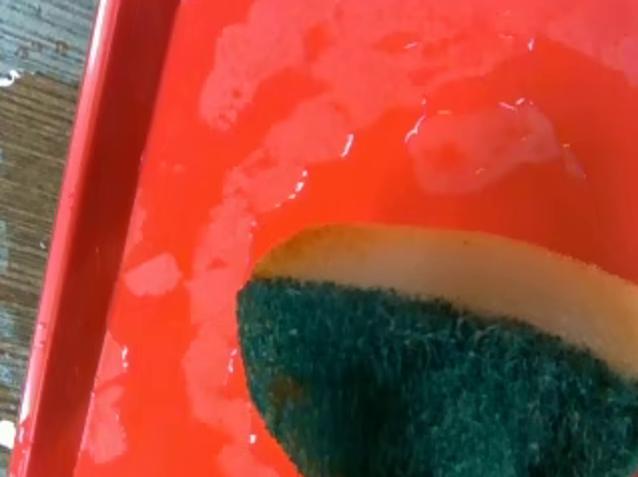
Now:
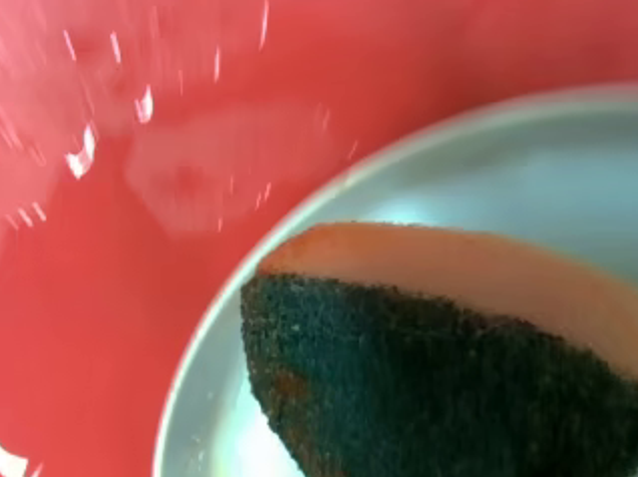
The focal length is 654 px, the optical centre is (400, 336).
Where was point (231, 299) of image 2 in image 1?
hidden
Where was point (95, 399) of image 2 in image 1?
hidden
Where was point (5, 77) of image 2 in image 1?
[342, 54]
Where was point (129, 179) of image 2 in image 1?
[410, 148]
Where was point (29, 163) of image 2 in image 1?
[341, 124]
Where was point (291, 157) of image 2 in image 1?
[529, 149]
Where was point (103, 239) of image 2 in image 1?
[379, 192]
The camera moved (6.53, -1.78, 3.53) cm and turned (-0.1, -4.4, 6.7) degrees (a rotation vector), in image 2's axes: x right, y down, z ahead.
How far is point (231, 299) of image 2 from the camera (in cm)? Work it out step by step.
Match in image 1: hidden, so can't triangulate
Depth by eye ≈ 14.4 cm
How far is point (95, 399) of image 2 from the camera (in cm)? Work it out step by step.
Match in image 1: hidden, so can't triangulate
Depth by eye ≈ 14.7 cm
